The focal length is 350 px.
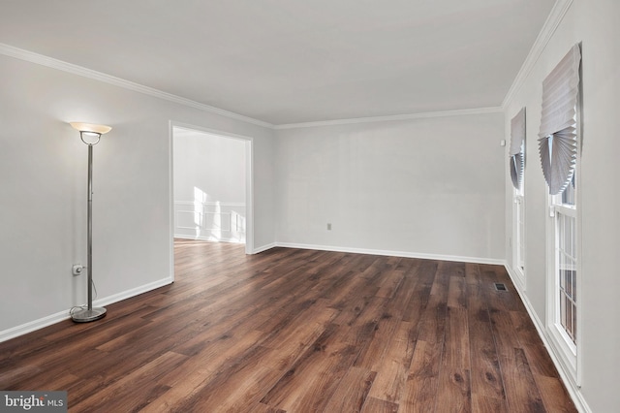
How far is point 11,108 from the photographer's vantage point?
2.90m

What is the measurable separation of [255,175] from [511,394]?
512 cm

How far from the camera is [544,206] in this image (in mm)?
2725

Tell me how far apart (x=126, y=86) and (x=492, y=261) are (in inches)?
220

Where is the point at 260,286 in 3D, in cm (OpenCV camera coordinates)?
(-63, 100, 434)

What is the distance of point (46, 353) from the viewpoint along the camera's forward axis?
264cm

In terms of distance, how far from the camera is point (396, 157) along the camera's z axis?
5.96 m

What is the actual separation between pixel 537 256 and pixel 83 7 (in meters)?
3.92

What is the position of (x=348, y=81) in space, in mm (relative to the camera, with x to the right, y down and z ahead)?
(432, -1406, 3904)

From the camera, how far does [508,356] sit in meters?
2.54

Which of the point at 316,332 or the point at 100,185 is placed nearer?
the point at 316,332

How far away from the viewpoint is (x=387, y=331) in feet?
9.86

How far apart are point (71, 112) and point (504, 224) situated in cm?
577

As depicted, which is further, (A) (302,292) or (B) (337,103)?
(B) (337,103)

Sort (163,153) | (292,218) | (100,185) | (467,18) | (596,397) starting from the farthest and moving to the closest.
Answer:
(292,218)
(163,153)
(100,185)
(467,18)
(596,397)

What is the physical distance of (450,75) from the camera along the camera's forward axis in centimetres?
369

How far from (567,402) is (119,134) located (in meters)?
4.45

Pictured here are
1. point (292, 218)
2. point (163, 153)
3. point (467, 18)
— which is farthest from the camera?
point (292, 218)

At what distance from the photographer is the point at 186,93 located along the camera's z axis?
4.31 m

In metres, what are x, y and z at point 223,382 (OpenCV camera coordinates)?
(-0.56, 1.14, 2.23)

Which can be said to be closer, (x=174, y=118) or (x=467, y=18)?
(x=467, y=18)

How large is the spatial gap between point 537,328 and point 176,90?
14.7ft

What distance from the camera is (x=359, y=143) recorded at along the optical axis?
6.22 meters
